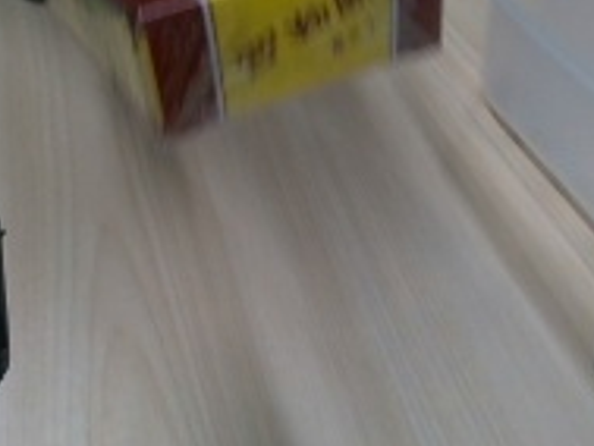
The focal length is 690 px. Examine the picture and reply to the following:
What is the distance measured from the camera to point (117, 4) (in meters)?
0.109

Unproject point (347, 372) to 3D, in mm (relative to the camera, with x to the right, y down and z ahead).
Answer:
(13, 41, 193)

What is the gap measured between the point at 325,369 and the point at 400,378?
0.81 inches

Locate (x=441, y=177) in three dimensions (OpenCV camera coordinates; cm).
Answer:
(4.9, -1.6, 23.9)

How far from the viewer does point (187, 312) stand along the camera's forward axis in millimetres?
205

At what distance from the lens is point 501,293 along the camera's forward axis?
0.209 m

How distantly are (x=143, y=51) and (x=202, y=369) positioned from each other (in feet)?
0.363

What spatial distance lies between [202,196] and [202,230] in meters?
0.015

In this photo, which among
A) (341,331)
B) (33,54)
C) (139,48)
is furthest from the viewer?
(33,54)

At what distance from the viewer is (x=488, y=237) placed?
0.222m

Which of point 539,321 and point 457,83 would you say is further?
point 457,83

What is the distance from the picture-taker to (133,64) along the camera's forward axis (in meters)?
0.111

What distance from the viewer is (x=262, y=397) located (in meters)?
0.188

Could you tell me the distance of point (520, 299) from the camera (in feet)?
0.682

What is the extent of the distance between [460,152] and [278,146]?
0.211ft

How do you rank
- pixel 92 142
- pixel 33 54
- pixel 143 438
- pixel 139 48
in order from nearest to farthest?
pixel 139 48 → pixel 143 438 → pixel 92 142 → pixel 33 54

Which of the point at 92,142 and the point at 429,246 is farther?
the point at 92,142

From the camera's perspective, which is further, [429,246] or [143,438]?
[429,246]

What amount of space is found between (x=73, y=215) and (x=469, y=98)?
0.500 feet

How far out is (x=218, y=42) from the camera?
0.112 m

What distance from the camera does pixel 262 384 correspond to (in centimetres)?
19.0

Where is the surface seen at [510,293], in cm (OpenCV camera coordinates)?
(6.2, 2.1, 20.9)

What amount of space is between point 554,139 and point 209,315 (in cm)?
11.9
